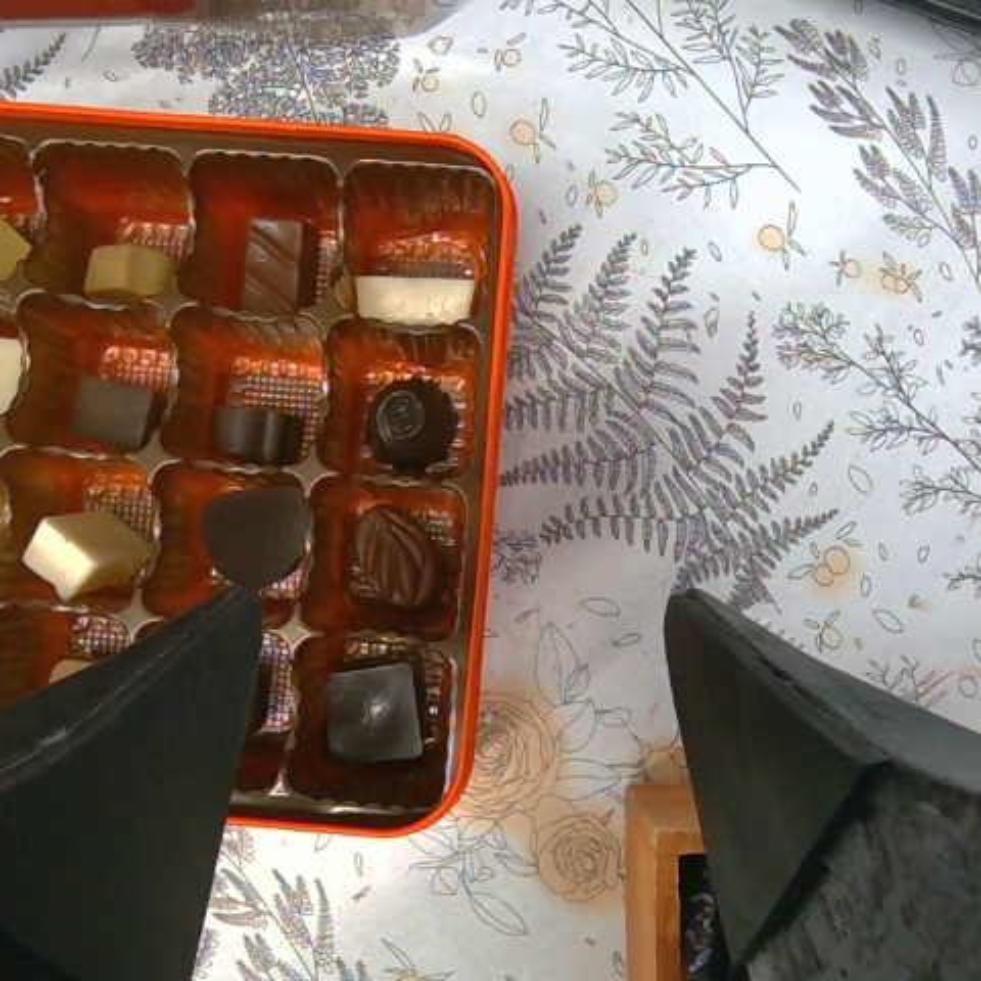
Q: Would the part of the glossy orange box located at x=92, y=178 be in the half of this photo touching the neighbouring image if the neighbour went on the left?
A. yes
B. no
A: A
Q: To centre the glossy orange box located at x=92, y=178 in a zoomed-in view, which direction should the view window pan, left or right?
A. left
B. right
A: A
